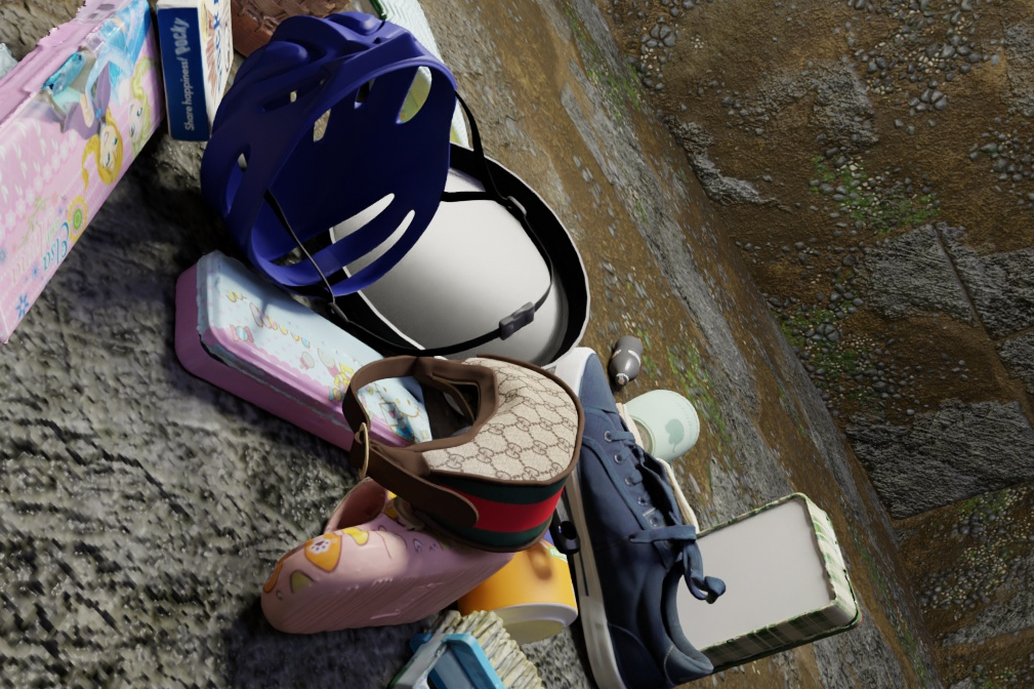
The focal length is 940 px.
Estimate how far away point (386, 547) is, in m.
0.50
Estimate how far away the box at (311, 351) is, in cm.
59.7
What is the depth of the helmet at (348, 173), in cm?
54.7
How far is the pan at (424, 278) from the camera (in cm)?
69.7
